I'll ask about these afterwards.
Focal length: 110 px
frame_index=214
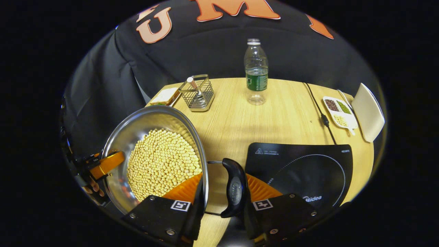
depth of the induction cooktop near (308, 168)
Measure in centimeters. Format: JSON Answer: {"result_cm": 15.9}
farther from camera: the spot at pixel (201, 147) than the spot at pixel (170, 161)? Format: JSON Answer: {"result": false}
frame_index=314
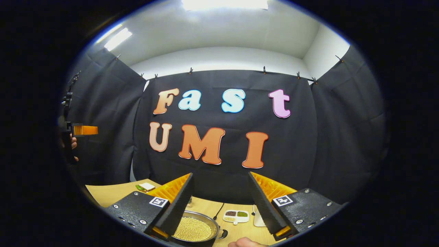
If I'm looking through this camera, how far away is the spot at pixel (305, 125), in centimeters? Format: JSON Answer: {"result_cm": 58.8}
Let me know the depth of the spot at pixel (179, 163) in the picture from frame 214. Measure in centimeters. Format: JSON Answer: {"result_cm": 17.4}
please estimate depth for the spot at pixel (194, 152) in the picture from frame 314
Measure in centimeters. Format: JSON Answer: {"result_cm": 68.5}
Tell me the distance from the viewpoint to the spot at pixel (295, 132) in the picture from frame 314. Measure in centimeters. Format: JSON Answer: {"result_cm": 59.3}
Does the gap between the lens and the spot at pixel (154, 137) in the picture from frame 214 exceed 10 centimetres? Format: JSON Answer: {"result": true}
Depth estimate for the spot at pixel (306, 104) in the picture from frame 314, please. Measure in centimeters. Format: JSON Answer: {"result_cm": 61.2}
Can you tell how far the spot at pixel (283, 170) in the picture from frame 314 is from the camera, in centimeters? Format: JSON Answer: {"result_cm": 57.5}
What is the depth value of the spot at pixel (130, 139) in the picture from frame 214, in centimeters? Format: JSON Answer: {"result_cm": 20.3}
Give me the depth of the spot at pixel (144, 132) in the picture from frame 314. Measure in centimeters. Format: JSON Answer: {"result_cm": 81.1}
